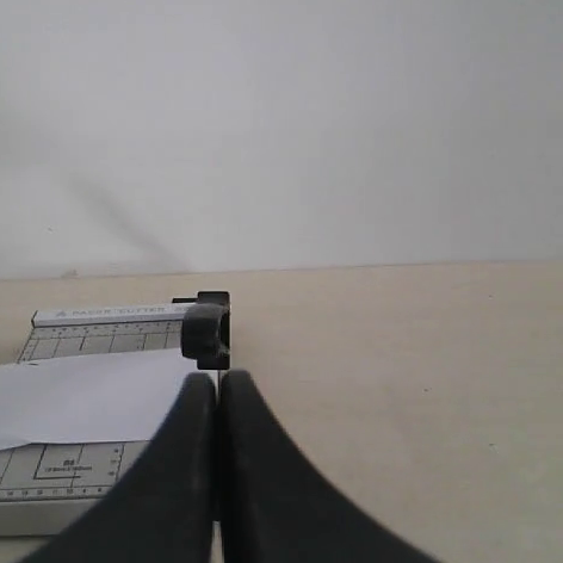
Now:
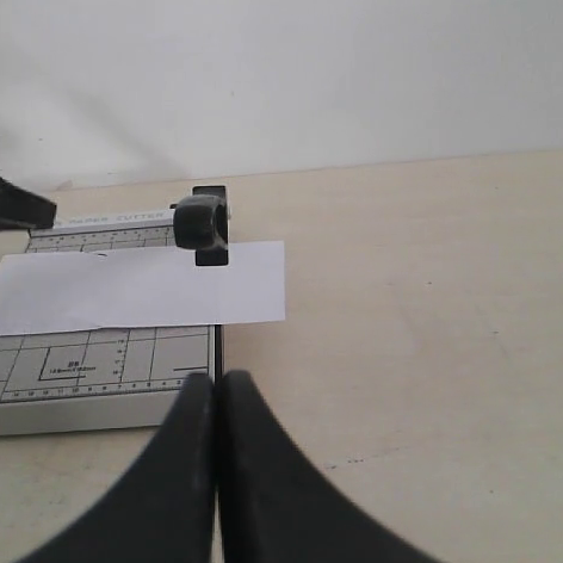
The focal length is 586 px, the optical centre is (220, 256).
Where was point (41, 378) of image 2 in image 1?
[36, 477]
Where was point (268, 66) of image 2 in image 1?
[271, 172]
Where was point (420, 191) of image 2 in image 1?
[415, 295]
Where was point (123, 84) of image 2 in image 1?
[133, 182]
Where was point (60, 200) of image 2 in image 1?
[63, 290]
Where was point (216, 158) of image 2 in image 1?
[218, 253]
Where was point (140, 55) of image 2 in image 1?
[150, 158]
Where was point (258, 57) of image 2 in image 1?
[261, 164]
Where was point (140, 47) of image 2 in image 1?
[151, 150]
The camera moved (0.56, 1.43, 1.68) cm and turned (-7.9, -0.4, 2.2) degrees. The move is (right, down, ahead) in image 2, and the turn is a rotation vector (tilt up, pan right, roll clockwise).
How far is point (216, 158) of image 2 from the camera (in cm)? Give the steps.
Match in image 1: (218, 253)
Lens distortion: small
Corrected for the turn = (218, 253) rotated by (7.9, 0.4, -2.2) degrees = (220, 172)
Shift in y = 172 − 158 = 14 px
Pixels from centre = 172 − 256 = -84 px
Depth = (focal length × move down − pixels from centre × move ahead) / shift = (586 × 1.43 − (-84) × 1.68) / 14 = (837.98 − (-141.12)) / 14 = 979.1 / 14 = 69.9 cm
